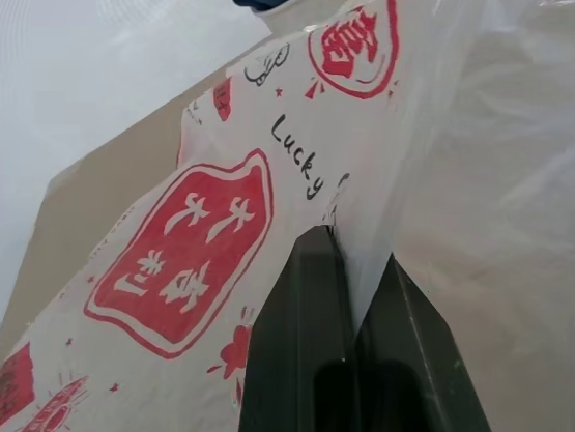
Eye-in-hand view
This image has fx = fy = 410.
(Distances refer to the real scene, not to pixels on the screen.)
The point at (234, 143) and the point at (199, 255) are five centimetres apart.
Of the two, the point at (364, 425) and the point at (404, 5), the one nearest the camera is the point at (364, 425).
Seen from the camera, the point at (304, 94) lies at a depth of thirteen centimetres.
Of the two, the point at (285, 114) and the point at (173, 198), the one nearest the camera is the point at (285, 114).
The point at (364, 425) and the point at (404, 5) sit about nine centimetres from each other.
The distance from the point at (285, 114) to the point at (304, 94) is one centimetre.
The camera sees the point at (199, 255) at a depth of fifteen centimetres.
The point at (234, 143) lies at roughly sixteen centimetres from the camera.
